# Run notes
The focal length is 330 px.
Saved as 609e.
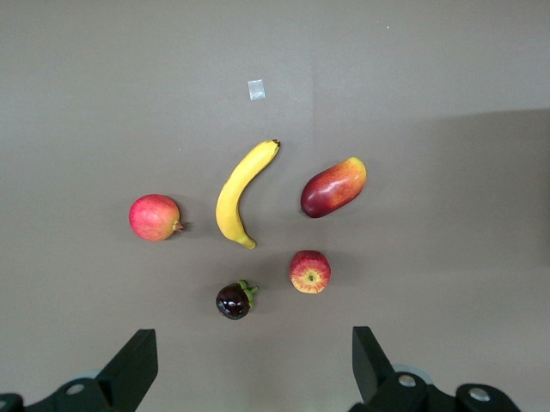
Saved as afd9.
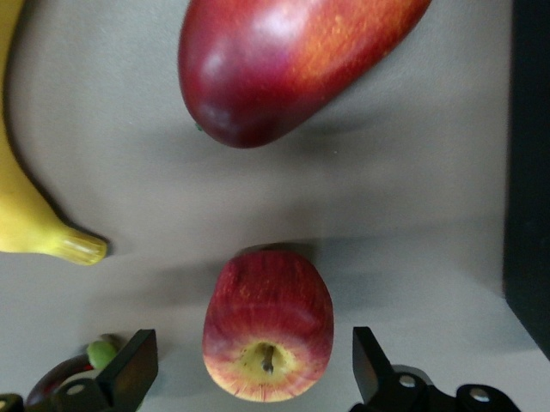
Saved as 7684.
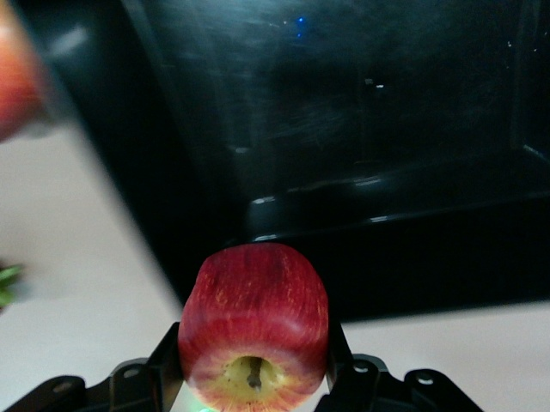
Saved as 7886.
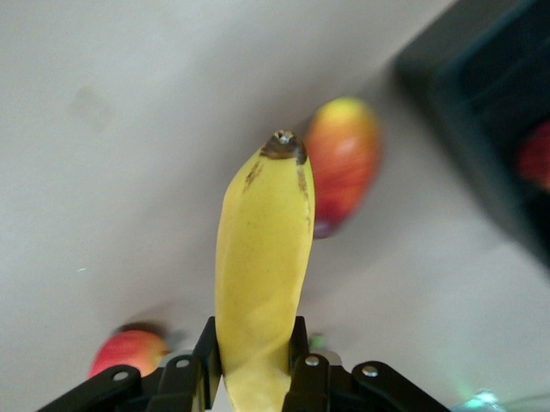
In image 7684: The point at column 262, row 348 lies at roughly 4.9 inches from the camera.
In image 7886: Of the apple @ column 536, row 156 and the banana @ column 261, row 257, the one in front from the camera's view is the banana.
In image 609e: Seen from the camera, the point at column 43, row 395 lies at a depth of 26.1 inches.
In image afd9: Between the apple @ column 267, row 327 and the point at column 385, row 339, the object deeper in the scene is the point at column 385, row 339.
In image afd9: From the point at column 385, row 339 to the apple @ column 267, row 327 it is 4.4 inches.
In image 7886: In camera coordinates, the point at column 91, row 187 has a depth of 11.6 inches.
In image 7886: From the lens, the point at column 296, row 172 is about 4.6 inches away.
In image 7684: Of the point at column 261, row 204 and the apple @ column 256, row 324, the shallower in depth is the apple @ column 256, row 324.
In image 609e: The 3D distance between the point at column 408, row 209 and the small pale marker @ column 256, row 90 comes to 12.8 inches.
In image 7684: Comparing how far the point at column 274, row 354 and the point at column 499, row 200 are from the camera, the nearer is the point at column 274, row 354.
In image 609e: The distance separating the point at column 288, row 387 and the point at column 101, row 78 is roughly 25.7 inches.
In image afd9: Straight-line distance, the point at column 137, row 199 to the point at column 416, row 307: 7.2 inches.
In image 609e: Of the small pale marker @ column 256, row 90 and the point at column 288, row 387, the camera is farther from the point at column 288, row 387.
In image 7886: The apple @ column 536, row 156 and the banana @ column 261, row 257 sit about 12.2 inches from each other.
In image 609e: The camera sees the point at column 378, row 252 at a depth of 23.2 inches.
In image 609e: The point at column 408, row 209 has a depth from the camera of 22.6 inches.
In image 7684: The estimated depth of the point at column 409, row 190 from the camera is 10.8 inches.
